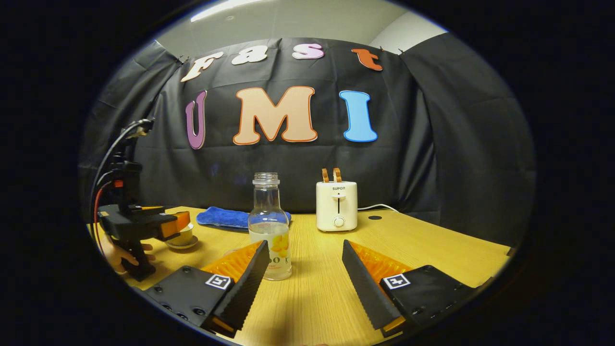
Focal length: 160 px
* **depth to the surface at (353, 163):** 64 cm.
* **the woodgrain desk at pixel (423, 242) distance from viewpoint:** 28 cm.
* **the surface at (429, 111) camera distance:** 58 cm.
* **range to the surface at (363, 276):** 8 cm.
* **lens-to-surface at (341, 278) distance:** 21 cm.
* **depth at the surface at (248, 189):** 66 cm.
